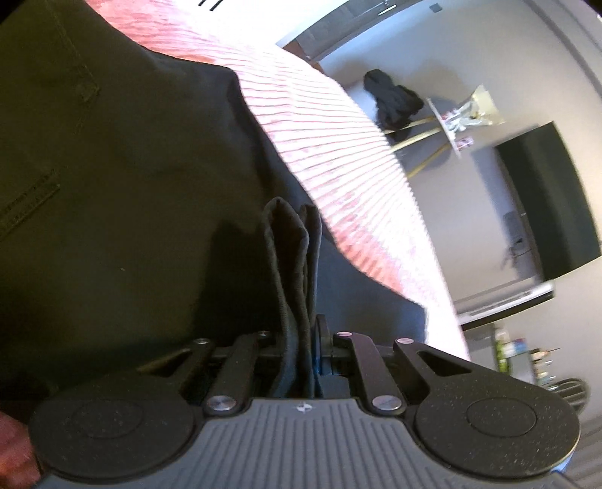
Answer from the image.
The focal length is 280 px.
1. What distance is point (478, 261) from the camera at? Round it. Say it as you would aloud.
one hundred seventy-nine centimetres
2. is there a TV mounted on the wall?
Yes
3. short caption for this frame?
Gripper pinching dark fabric on a bed
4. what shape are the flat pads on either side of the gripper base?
Rounded, roughly oval
